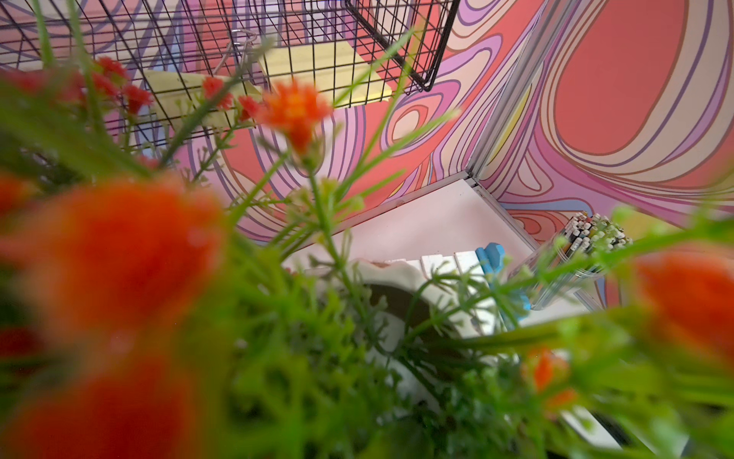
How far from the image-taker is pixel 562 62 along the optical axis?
1.573 feet

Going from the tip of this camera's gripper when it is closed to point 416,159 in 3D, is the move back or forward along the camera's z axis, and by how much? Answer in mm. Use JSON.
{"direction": "forward", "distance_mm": 484}

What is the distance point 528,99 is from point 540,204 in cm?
22.5

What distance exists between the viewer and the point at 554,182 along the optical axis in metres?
0.57

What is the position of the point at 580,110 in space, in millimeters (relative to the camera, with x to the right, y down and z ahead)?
(398, -202, 480)

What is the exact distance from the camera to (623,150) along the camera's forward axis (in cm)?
44.2

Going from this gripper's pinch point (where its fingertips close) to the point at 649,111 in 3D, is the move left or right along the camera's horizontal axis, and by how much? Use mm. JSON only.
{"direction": "right", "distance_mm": 438}

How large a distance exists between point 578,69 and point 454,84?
0.22 metres

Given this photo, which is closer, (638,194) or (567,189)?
(638,194)

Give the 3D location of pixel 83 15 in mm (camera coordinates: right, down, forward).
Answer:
(-236, -162, 212)

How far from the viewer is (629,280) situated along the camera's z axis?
0.07m

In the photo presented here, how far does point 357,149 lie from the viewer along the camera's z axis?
1.548 feet

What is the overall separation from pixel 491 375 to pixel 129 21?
358 millimetres

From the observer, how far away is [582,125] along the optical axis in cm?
48.5

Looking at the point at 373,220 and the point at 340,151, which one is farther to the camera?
the point at 373,220

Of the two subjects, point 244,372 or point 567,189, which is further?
point 567,189

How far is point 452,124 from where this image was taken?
1.851 ft

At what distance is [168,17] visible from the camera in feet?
0.78

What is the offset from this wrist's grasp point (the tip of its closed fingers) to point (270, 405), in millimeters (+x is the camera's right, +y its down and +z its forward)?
(-18, -19, -48)

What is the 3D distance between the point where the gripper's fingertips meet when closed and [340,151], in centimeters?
40.2

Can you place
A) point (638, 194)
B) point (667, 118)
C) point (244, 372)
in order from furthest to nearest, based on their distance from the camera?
point (638, 194), point (667, 118), point (244, 372)

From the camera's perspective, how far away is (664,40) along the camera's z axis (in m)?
0.36

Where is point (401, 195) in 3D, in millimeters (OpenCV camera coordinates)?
(83, -70, 632)

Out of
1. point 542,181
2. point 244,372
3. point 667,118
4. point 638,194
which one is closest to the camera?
point 244,372

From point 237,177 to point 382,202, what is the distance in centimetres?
32.6

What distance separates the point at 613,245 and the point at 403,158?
0.37m

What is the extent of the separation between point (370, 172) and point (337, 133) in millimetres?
129
